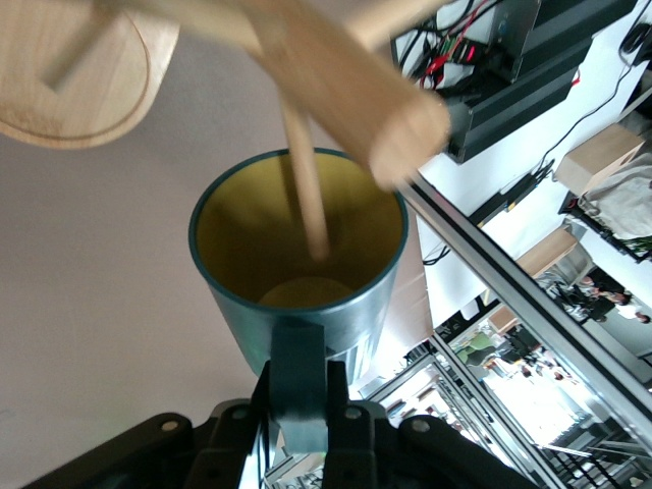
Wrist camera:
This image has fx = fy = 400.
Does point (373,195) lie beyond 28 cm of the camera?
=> no
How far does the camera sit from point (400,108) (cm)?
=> 8.9
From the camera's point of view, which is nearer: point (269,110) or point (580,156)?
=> point (269,110)
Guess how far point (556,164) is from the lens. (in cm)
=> 110.0
